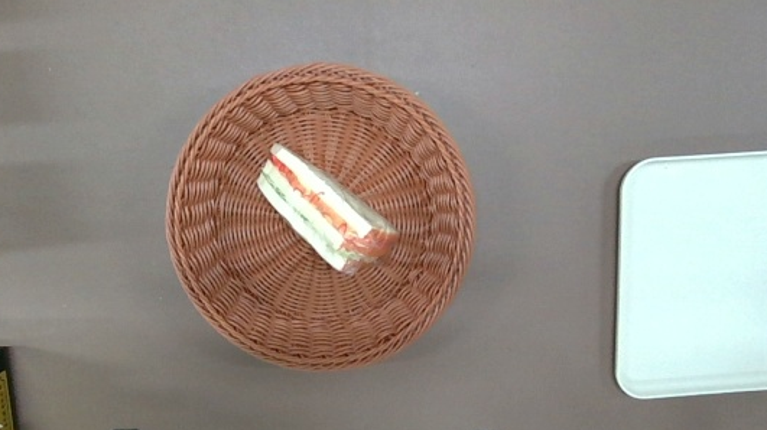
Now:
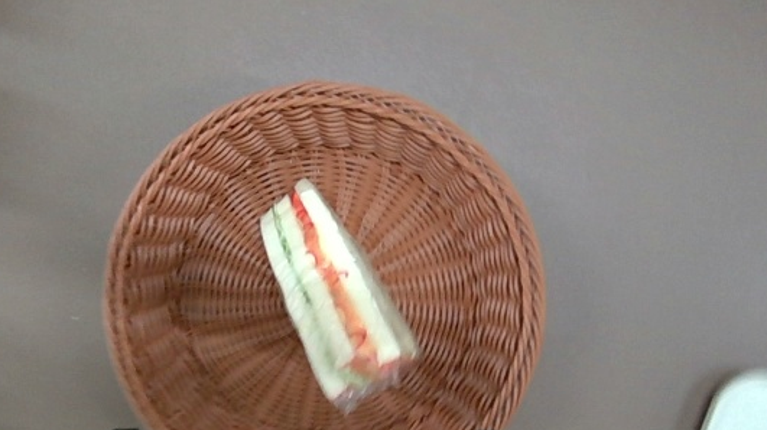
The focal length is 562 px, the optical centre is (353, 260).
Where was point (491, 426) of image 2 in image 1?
[461, 260]
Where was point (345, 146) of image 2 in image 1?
[294, 110]
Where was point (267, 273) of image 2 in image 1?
[276, 216]
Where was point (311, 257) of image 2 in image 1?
[297, 192]
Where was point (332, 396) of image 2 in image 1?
[340, 268]
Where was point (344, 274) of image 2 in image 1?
[321, 193]
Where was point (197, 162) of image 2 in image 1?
[200, 160]
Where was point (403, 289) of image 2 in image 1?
[370, 193]
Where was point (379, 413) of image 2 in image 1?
[388, 283]
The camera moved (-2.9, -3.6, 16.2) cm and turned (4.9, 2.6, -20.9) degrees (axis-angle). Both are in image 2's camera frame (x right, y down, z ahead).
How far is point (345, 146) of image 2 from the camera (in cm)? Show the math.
Match in image 1: (294, 110)
Lens distortion: small
Corrected for the turn = (294, 110) rotated by (-4.9, -2.6, 20.9) degrees = (318, 144)
Shift in x = 318 - 345 = -27 px
Pixels from centre = 318 - 353 = -35 px
Depth = (focal length × move right - pixels from centre × move ahead) / shift = (562 × (-2.9) - (-35) × 16.2) / (-27) = (-1629.8 - (-567)) / (-27) = -1062.8 / (-27) = 39.4 cm
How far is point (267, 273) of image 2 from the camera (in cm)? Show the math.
Match in image 1: (276, 216)
Lens distortion: small
Corrected for the turn = (276, 216) rotated by (-4.9, -2.6, 20.9) degrees = (263, 234)
Shift in y = 234 - 273 = -39 px
Pixels from centre = 234 - 260 = -26 px
Depth = (focal length × move down - pixels from centre × move ahead) / shift = (562 × (-3.6) - (-26) × 16.2) / (-39) = (-2023.2 - (-421.2)) / (-39) = -1602 / (-39) = 41.1 cm
